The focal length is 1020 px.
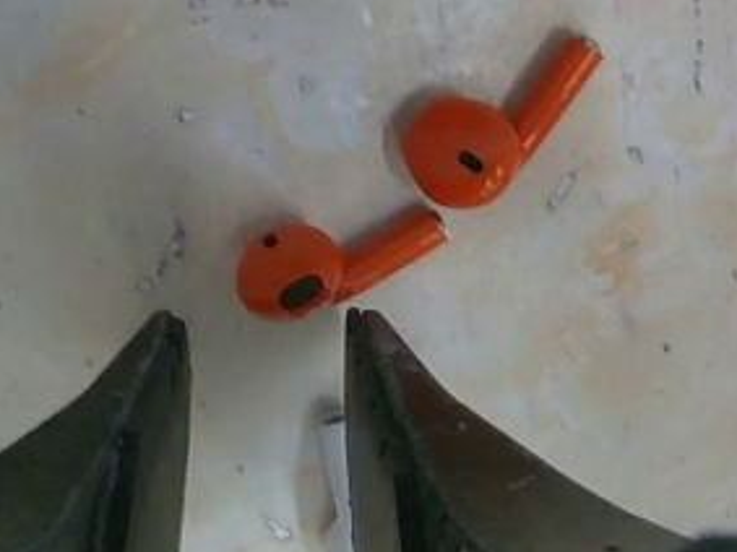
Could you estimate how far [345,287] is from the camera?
15.4cm

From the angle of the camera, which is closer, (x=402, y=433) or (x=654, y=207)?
(x=402, y=433)

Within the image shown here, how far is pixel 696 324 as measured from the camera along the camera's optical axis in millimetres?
178

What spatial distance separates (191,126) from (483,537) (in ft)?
0.276

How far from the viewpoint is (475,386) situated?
0.170 m

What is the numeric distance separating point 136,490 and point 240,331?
66mm

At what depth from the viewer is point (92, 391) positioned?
0.110 metres

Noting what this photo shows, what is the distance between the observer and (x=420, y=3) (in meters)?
0.143

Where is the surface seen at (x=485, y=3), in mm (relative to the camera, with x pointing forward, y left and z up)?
(146, -17, 39)

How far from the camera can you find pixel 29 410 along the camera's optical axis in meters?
0.149

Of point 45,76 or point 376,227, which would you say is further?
point 376,227

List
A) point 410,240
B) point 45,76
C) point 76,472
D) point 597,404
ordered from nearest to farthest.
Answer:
point 76,472, point 45,76, point 410,240, point 597,404

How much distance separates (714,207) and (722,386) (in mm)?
34

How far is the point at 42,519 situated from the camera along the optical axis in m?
0.076

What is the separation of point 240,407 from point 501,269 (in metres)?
0.046

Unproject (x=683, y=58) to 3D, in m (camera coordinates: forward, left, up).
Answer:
(0.159, -0.048, 0.033)

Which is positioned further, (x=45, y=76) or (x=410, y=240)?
(x=410, y=240)

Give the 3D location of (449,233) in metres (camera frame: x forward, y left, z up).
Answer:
(0.158, -0.012, 0.007)

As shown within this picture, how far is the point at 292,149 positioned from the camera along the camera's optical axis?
0.479 ft

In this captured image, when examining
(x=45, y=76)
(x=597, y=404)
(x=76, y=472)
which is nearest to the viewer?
(x=76, y=472)

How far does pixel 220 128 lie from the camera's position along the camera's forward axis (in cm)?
14.2

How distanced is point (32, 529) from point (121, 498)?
1.2 cm
